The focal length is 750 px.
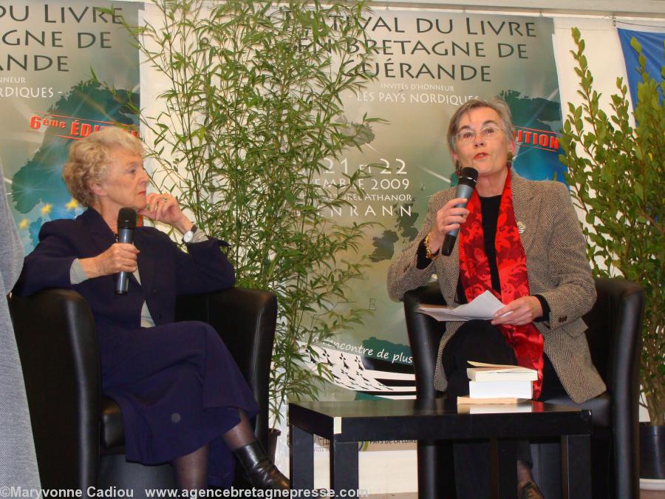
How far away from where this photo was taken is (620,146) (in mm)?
3500

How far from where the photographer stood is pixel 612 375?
2430 mm

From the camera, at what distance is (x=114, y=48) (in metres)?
3.89

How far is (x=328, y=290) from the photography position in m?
3.79

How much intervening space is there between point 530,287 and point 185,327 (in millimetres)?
1173

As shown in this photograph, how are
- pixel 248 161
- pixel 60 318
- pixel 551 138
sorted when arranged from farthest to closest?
1. pixel 551 138
2. pixel 248 161
3. pixel 60 318

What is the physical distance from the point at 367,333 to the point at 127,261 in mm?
1866

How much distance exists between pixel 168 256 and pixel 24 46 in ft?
5.55

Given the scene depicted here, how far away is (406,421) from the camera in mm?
1635

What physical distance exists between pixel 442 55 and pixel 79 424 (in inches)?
118

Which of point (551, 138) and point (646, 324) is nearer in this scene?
point (646, 324)

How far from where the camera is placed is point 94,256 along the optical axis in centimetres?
257

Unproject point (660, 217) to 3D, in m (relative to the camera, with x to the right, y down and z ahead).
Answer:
(1.49, -0.14, 3.42)

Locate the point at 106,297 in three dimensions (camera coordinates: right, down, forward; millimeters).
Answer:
(-782, 166, 2615)

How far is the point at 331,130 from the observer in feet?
12.6

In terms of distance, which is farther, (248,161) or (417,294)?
(248,161)

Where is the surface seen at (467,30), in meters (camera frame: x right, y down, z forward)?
(0.77, -1.25, 4.32)

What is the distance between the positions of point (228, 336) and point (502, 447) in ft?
3.40

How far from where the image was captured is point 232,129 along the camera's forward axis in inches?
141

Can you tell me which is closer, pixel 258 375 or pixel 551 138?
pixel 258 375

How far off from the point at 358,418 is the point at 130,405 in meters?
0.93

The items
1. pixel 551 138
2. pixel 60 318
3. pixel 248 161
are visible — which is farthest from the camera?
pixel 551 138

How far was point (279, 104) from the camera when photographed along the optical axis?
3490mm
